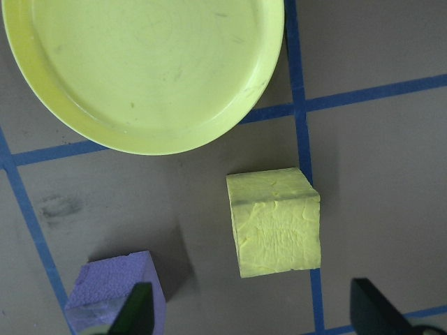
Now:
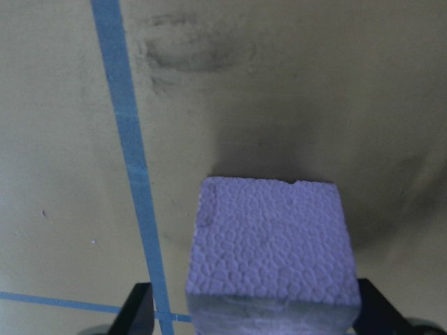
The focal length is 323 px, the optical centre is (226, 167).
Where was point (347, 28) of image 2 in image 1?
[119, 185]
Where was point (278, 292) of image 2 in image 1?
[103, 298]
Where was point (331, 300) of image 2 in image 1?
[124, 295]
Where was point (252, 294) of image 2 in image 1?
[92, 302]
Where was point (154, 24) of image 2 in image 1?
[43, 201]
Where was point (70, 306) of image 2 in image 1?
out of view
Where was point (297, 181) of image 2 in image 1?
[130, 253]
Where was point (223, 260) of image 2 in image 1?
[83, 294]
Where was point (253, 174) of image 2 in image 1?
[109, 255]
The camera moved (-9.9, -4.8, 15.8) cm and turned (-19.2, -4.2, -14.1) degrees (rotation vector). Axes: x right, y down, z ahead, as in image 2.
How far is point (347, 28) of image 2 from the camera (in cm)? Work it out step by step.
Match in image 1: (119, 185)
Lens distortion: small
Without the rotation = (119, 185) rotated by (19.2, 4.2, 14.1) degrees = (152, 51)
Disparity in x = 152 - 347 = -195 px
Pixels from centre = 152 - 226 = -74 px
Depth = (focal length × move right - pixels from centre × move ahead) / disparity = (323 × (-9.9) - (-74) × 15.8) / (-195) = (-3197.7 - (-1169.2)) / (-195) = -2028.5 / (-195) = 10.4 cm
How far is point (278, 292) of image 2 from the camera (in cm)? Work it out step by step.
Match in image 1: (103, 298)
Lens distortion: small
Without the rotation = (103, 298) rotated by (19.2, 4.2, 14.1) degrees = (123, 155)
Disparity in x = 123 - 278 = -155 px
Pixels from centre = 123 - 226 = -103 px
Depth = (focal length × move right - pixels from centre × move ahead) / disparity = (323 × (-9.9) - (-103) × 15.8) / (-155) = (-3197.7 - (-1627.4)) / (-155) = -1570.3 / (-155) = 10.1 cm
